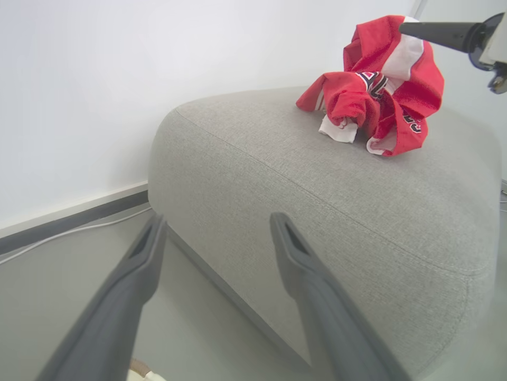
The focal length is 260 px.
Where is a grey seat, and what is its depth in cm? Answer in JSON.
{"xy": [307, 175], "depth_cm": 33.8}
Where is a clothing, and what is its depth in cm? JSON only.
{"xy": [382, 90], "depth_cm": 35.7}
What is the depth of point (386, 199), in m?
0.305
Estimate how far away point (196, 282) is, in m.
0.587
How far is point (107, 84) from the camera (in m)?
0.520
